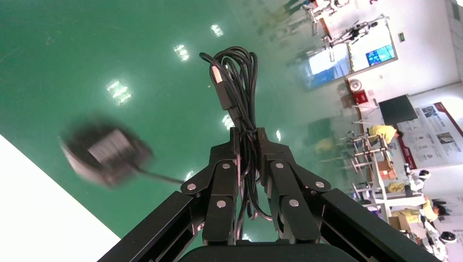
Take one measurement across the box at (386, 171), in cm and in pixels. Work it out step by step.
Real size ≈ 28.0 cm
Edge pixels: (384, 160), (389, 179)
Size in the image = √((389 - 384)² + (179 - 160)²) = 20 px
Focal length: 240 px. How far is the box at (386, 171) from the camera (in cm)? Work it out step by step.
Depth = focal length · real size / size in the image = 240 · 28.0 / 20 = 336.0 cm
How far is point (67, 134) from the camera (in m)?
0.443
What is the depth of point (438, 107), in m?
4.296
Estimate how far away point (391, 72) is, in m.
4.442
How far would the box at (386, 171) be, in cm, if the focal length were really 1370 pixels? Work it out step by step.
Depth = focal length · real size / size in the image = 1370 · 28.0 / 20 = 1918.0 cm
